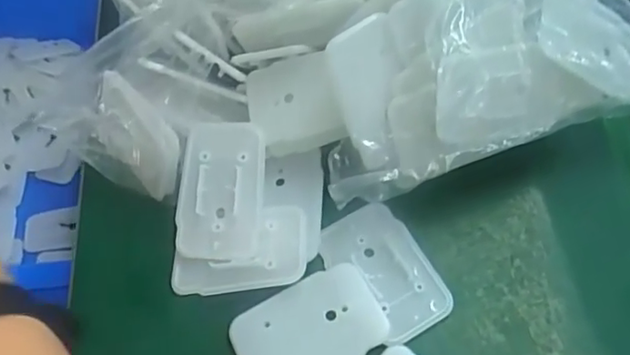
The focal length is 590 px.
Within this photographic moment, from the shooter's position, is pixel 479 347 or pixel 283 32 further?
pixel 283 32

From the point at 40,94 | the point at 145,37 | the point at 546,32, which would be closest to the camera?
the point at 546,32

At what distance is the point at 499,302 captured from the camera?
281mm

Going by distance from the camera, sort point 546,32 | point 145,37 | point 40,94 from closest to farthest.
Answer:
point 546,32 → point 145,37 → point 40,94

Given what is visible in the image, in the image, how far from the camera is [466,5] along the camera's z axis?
0.877ft

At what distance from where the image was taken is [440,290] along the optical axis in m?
0.285

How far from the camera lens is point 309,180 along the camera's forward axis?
1.021ft

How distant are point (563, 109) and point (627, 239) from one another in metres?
0.074

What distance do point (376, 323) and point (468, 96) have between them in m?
0.113

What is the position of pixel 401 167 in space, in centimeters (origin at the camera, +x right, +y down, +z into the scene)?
(4.0, -0.4, 26.8)

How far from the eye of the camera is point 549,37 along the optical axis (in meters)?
0.265

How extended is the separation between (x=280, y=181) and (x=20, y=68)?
47.2 cm

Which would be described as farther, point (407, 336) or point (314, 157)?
point (314, 157)

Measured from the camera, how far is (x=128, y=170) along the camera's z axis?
311 mm

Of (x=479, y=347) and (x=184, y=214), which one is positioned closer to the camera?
(x=479, y=347)

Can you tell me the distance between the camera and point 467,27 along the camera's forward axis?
0.873 feet

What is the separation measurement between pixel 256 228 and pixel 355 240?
5.1cm

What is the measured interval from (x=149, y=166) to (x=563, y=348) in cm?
21.8

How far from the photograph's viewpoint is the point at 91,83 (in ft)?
1.041

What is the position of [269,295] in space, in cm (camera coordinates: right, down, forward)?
(-2.2, 5.7, 28.4)

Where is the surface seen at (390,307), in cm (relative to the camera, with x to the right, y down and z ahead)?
(3.6, 6.2, 28.1)

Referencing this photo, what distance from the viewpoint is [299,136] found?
0.301 meters

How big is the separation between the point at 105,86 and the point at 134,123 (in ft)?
0.090
